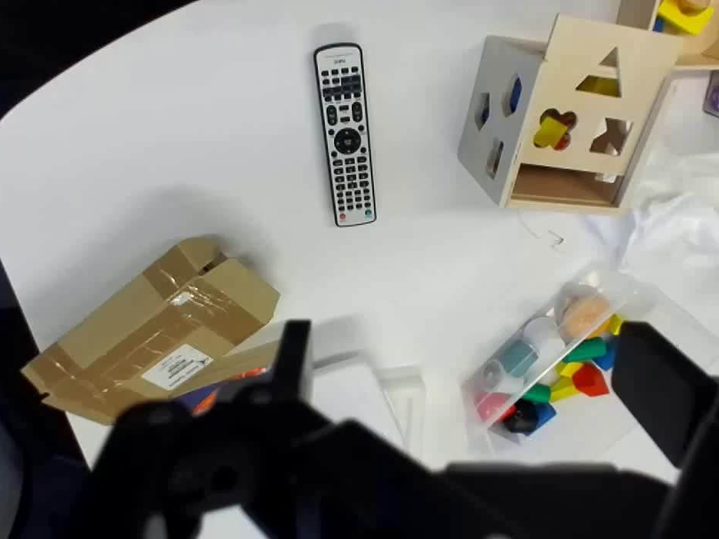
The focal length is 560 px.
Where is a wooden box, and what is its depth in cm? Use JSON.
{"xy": [533, 75], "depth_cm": 50.1}
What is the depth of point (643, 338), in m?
0.143
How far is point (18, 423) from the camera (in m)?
1.182
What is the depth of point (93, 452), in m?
0.849
